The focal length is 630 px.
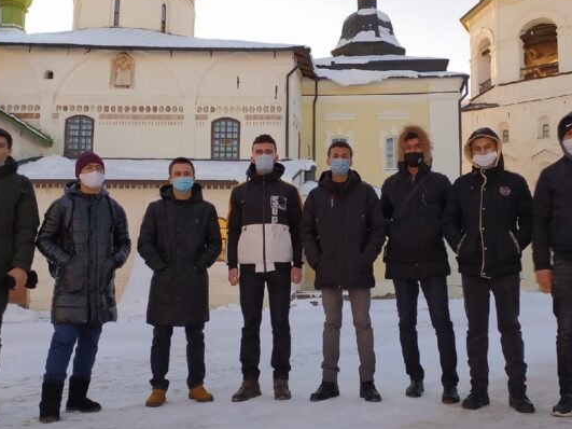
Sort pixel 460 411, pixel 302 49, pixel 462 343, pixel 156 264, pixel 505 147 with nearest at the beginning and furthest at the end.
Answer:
pixel 460 411
pixel 156 264
pixel 462 343
pixel 302 49
pixel 505 147

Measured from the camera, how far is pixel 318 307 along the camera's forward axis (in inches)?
580

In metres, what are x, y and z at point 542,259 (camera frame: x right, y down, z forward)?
(1.69, 0.30, 4.03)

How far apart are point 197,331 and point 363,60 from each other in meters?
22.4

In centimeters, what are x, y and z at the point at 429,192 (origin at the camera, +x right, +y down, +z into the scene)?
(109, -17, 474)

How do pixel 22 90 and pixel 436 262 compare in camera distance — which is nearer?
pixel 436 262

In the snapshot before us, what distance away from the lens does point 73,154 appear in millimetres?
21923

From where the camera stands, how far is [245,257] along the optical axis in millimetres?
4981

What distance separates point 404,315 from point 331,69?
2125 centimetres

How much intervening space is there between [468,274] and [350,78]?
65.7 ft

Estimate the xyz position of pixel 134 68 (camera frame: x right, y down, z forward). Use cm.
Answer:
(-510, -493, 2190)

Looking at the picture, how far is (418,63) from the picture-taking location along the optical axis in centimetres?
2464

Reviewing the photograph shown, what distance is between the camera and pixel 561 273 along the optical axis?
3.99 metres

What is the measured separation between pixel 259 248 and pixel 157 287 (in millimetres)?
806

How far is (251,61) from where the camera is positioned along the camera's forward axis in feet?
70.9

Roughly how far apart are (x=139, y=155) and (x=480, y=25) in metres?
16.2

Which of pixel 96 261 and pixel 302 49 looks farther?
pixel 302 49

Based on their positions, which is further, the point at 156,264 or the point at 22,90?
the point at 22,90

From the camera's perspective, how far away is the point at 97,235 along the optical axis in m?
4.65

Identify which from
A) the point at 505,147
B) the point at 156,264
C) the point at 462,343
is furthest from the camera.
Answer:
the point at 505,147

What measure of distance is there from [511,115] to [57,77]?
17.7 metres

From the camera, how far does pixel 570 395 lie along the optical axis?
3.80 metres

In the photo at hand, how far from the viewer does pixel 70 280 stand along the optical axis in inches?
177
